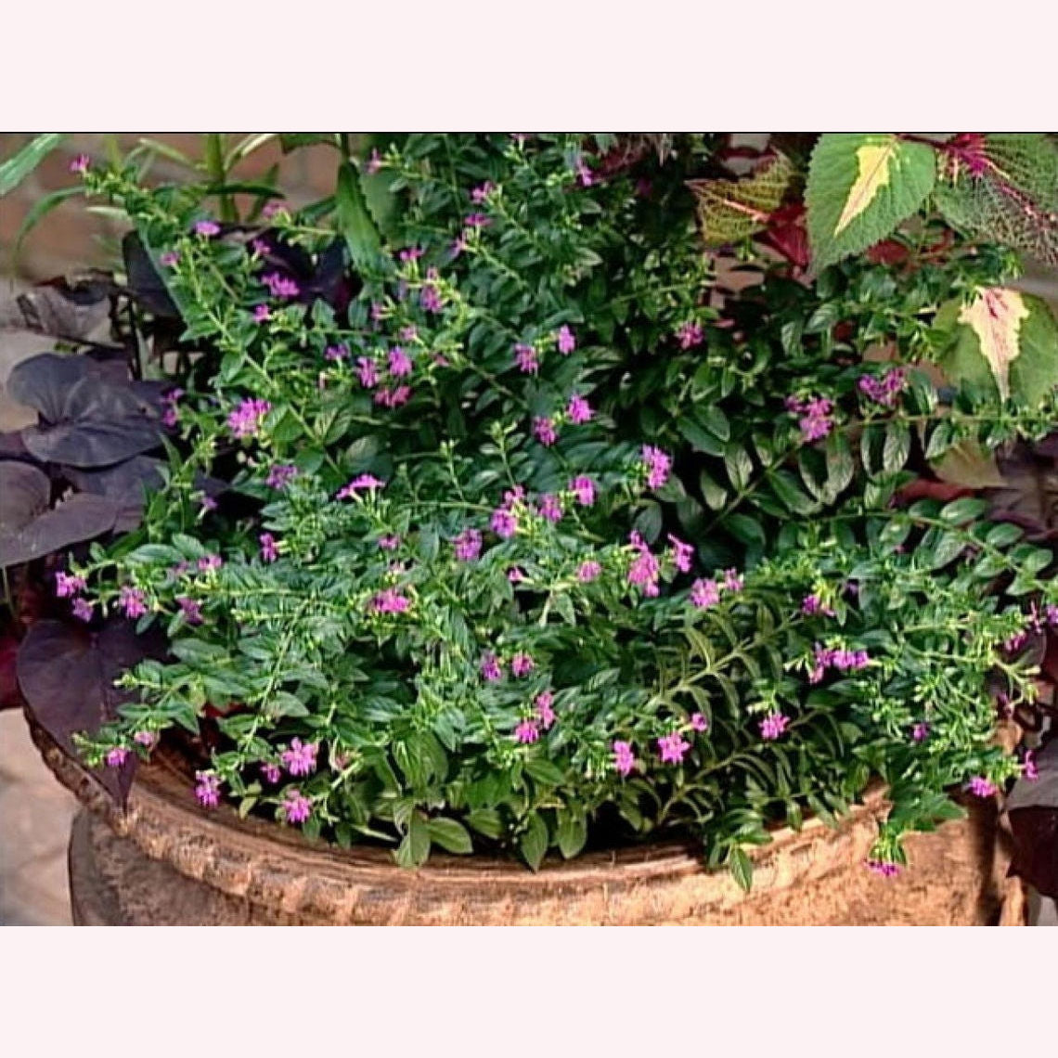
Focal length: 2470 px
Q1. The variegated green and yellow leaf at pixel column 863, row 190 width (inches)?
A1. approximately 2.1 inches

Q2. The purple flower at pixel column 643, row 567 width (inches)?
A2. approximately 0.6 inches

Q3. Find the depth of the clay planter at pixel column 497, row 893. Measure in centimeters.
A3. approximately 113.7 centimeters

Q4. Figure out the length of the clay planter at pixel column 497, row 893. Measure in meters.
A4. approximately 0.446 meters

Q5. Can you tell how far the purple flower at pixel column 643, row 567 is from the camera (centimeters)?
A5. approximately 111.8 centimeters

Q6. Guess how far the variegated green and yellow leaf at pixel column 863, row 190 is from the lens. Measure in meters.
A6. approximately 1.107 meters

